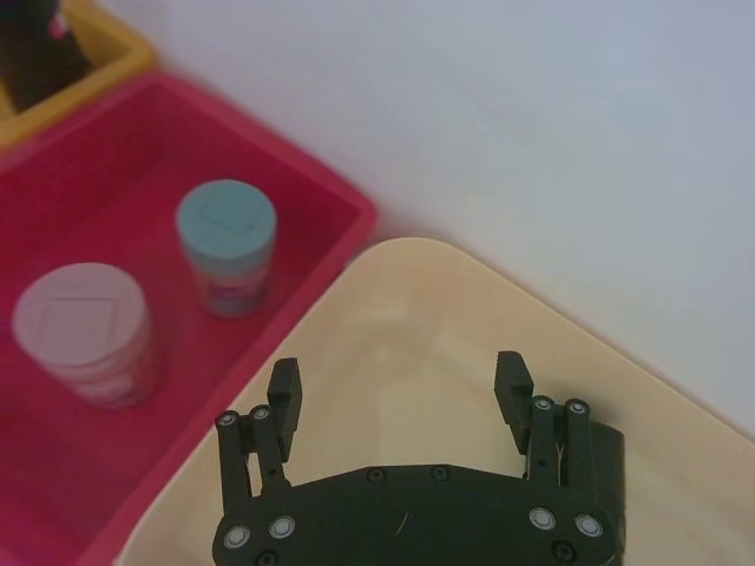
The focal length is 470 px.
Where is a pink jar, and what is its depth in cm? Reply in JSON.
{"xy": [83, 317], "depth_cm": 19.8}
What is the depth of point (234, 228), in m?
0.237
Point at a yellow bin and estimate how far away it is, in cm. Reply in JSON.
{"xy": [116, 50], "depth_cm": 30.1}
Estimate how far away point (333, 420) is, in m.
0.288
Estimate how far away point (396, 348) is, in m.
0.317
